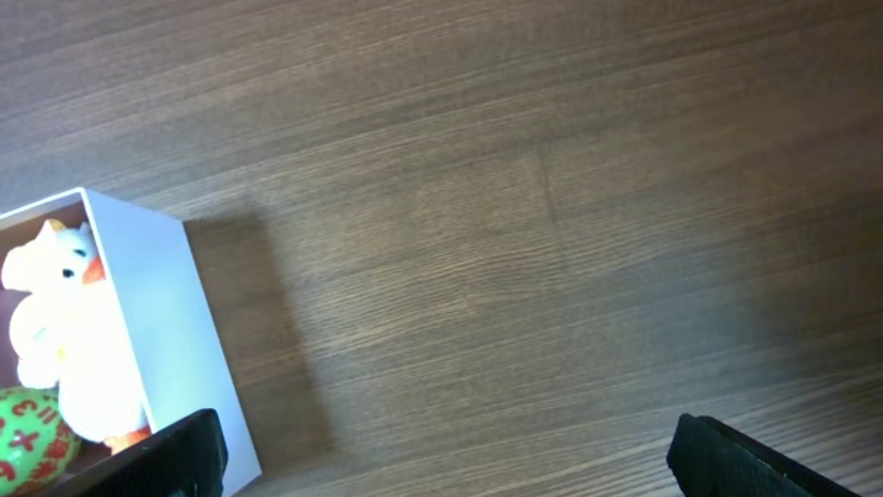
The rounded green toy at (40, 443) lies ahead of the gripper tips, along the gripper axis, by 0.136 metres.
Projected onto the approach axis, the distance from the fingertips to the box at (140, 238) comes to 0.193 metres.
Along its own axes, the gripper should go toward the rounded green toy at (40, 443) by 0.254 metres to the left and 0.145 metres down.
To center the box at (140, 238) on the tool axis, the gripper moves 0.197 metres to the left and 0.035 metres down.
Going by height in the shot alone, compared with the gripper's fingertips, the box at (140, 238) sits higher.
